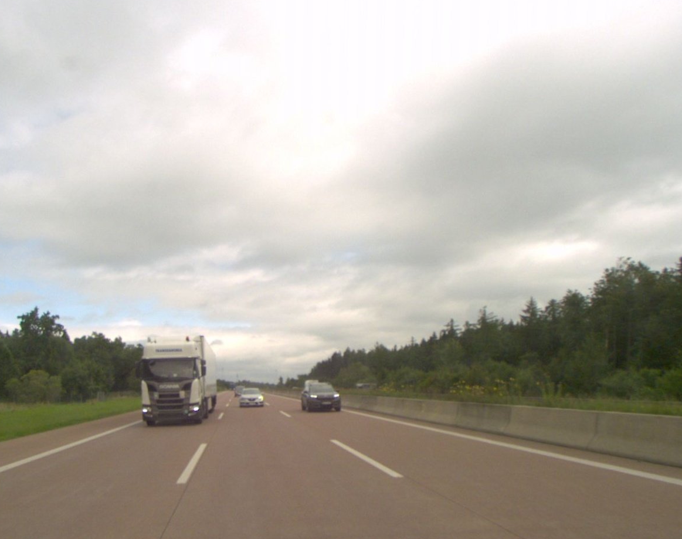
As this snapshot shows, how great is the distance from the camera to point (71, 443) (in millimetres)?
14938

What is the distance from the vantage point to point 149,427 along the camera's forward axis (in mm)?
20428

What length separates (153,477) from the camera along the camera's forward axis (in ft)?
29.5

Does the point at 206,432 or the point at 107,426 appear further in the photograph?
the point at 107,426

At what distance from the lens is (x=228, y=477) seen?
8.96 m

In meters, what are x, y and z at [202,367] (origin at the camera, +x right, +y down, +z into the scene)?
(-6.27, 4.21, 22.59)

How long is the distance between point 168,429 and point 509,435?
12.5 metres

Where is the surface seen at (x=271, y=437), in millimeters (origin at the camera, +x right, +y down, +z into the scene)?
(-2244, 5199, 16051)

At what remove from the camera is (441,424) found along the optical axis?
1906 centimetres

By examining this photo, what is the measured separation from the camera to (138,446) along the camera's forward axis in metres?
13.9

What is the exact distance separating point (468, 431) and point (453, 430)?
85cm

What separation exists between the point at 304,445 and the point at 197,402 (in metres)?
8.52

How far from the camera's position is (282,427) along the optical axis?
64.0 feet

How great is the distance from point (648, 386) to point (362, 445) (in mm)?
55644

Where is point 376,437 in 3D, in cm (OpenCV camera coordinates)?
(95, 495, 1561)

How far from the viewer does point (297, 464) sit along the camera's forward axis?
10.5 metres

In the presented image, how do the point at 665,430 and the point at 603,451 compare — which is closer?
the point at 665,430

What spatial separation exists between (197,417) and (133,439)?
15.8 feet

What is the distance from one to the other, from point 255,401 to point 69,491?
3122cm

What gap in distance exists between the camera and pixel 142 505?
22.3ft

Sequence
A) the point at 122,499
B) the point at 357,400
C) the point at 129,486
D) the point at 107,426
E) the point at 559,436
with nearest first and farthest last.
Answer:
the point at 122,499 → the point at 129,486 → the point at 559,436 → the point at 107,426 → the point at 357,400

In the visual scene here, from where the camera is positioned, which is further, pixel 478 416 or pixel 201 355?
pixel 201 355

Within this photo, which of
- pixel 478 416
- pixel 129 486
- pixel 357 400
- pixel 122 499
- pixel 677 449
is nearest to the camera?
pixel 122 499
